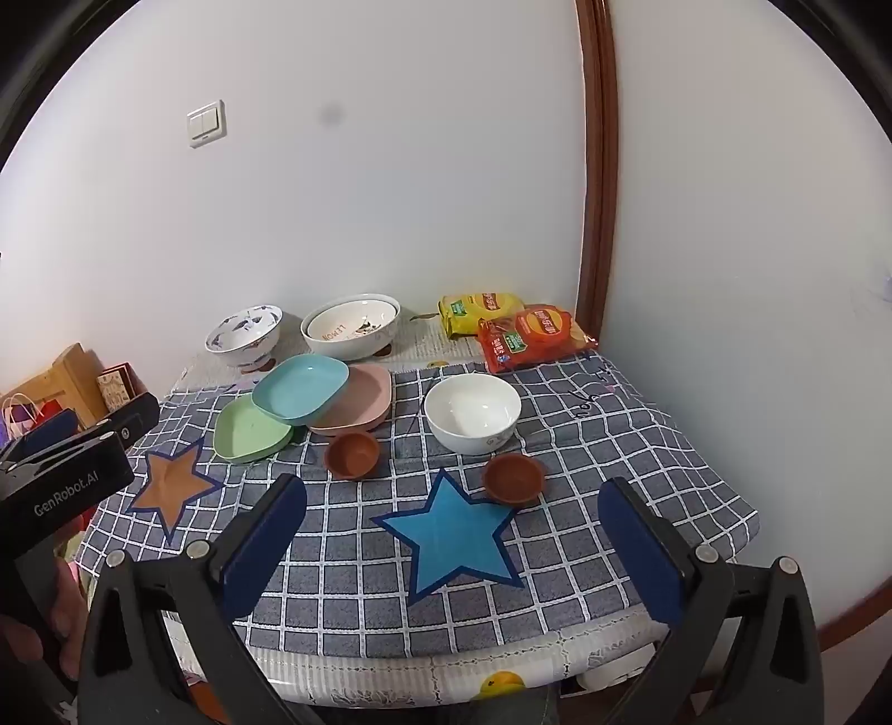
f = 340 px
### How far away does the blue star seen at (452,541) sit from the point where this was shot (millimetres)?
Approximately 339 millimetres.

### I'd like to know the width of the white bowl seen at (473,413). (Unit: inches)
About 4.8 inches.

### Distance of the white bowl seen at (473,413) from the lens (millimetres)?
That's 473 millimetres.

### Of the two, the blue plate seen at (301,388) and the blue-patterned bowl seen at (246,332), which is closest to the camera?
That would be the blue plate.

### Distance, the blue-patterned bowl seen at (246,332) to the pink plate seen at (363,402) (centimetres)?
Estimated: 38.0 centimetres.

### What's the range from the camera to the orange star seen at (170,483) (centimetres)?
Depth: 37.4 centimetres.

